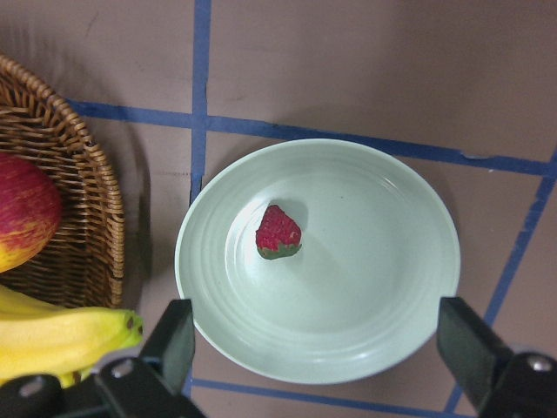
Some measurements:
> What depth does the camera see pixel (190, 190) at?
0.290 metres.
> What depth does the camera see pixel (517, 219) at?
0.285 metres.
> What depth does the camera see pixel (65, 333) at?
0.231 metres.
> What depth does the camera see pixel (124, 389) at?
0.092 metres.
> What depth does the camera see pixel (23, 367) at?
0.233 metres.
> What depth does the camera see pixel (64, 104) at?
0.232 metres.
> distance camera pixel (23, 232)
0.240 metres.
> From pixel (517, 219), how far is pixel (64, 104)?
0.301 metres.
